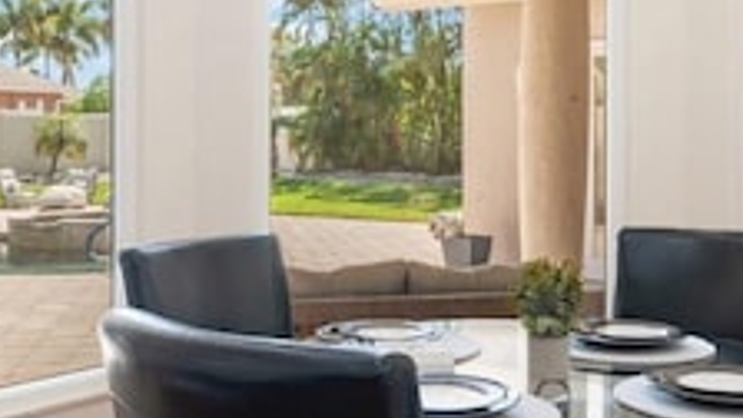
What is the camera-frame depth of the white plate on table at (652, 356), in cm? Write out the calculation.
Edge pixels: (570, 355), (715, 354)
Actual size across the view ≈ 32.4 cm
Size in pixels = √((715 − 570)² + (355 − 354)²) = 145 px
Focal length ≈ 1090 px
Distance from the camera = focal length × actual size / size in pixels = 1090 × 32.4 / 145 = 243.6 cm
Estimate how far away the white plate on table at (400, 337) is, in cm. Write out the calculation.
Edge pixels: (314, 337), (477, 344)
Actual size across the view ≈ 38.3 cm
Size in pixels = √((477 − 314)² + (344 − 337)²) = 163 px
Distance from the camera = focal length × actual size / size in pixels = 1090 × 38.3 / 163 = 256.1 cm
